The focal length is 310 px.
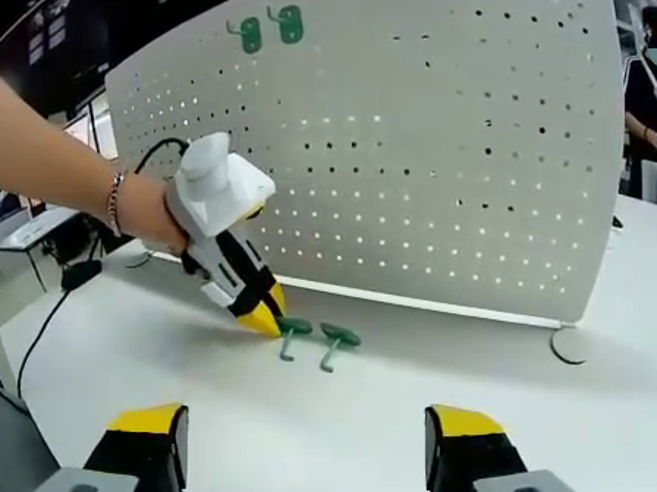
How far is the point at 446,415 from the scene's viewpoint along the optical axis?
94 millimetres

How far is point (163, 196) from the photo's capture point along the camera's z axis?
0.802ft

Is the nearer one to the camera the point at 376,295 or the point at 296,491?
the point at 296,491

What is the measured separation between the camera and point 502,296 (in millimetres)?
293

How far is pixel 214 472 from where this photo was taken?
0.17m

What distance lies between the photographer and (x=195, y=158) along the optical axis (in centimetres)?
21.0

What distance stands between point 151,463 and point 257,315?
0.756 ft

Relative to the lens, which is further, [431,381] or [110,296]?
[110,296]

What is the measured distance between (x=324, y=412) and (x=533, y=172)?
27.7 cm

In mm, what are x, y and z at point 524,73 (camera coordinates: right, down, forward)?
(171, -150, 198)

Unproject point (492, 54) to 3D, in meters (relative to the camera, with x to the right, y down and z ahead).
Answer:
(0.144, -0.165, 0.203)

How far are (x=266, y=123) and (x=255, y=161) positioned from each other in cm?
4.9

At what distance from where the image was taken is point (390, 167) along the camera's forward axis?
29.1 centimetres

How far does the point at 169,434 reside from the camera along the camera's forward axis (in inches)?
2.91

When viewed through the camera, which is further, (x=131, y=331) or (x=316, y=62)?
(x=131, y=331)

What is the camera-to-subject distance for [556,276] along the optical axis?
0.26 meters

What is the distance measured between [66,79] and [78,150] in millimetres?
570

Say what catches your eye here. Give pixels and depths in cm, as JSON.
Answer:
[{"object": "table", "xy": [401, 388], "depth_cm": 24.1}, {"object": "mounting plate", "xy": [446, 153], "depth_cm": 26.1}, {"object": "hook assembly", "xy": [335, 334], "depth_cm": 30.3}]
